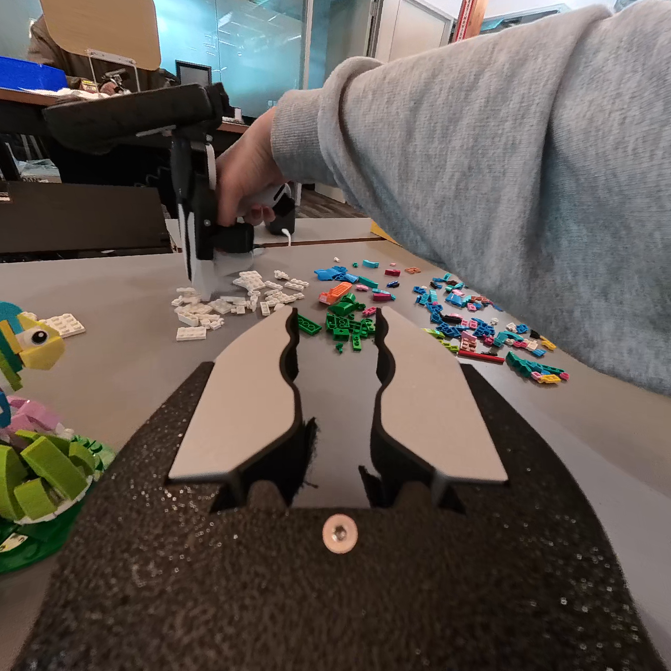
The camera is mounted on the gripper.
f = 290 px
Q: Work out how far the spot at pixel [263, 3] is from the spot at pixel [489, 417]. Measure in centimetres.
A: 445.8
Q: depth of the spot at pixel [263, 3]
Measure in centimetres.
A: 290.1
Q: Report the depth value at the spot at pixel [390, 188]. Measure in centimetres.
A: 19.8
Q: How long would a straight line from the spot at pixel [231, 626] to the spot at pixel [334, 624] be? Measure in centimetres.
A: 1.4
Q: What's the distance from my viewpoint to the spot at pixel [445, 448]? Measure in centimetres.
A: 6.8
